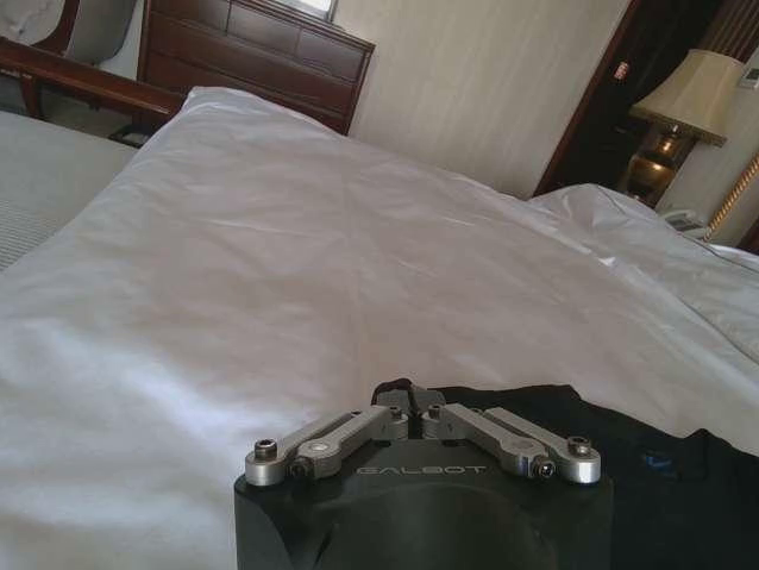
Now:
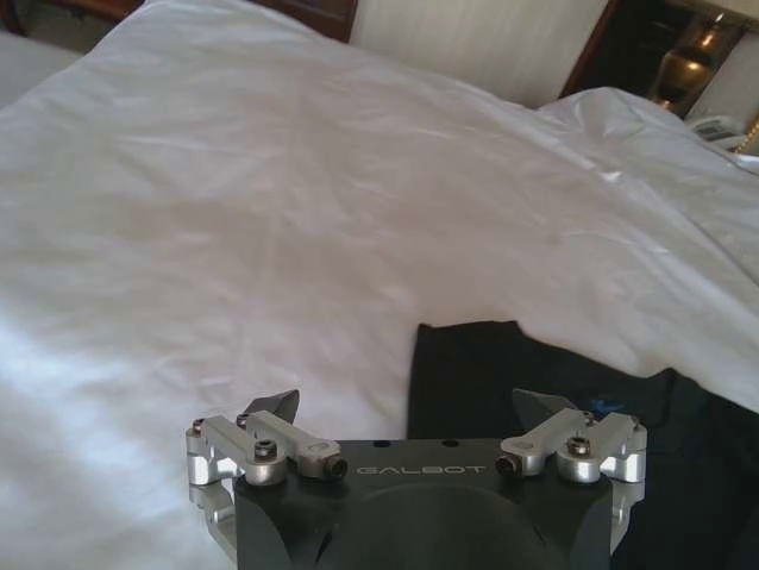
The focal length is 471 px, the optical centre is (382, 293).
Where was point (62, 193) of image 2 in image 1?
[177, 267]
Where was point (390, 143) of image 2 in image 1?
[424, 229]
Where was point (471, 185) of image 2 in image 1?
[498, 267]
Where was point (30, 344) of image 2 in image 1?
[194, 395]
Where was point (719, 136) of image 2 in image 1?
[687, 227]
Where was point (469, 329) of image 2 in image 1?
[533, 391]
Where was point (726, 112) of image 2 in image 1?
[689, 206]
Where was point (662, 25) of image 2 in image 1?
[623, 131]
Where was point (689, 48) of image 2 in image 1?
[652, 152]
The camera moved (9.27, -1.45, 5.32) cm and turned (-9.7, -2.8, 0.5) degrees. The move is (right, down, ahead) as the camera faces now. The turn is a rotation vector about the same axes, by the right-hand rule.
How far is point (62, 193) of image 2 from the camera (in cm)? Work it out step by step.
Same point in image 1: (177, 267)
Lens distortion: small
With the camera's turn undone = (177, 267) rotated by (9.7, 2.8, -0.5) degrees = (199, 189)
Parallax in x = 199 - 62 = 137 px
Pixels from centre = 199 - 382 = -183 px
Depth = (focal length · move right - pixels from centre · move ahead) / parallax = (471 · 9.27 - (-183) · 5.32) / 137 = (4366.17 - (-973.56)) / 137 = 5339.73 / 137 = 39.0 cm
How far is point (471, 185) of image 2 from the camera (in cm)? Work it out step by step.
Same point in image 1: (498, 267)
Lens distortion: small
With the camera's turn undone = (498, 267) rotated by (9.7, 2.8, -0.5) degrees = (525, 183)
Parallax in x = 525 - 471 = 54 px
Pixels from centre = 525 - 382 = 143 px
Depth = (focal length · move right - pixels from centre · move ahead) / parallax = (471 · 9.27 - 143 · 5.32) / 54 = (4366.17 - 760.76) / 54 = 3605.41 / 54 = 66.8 cm
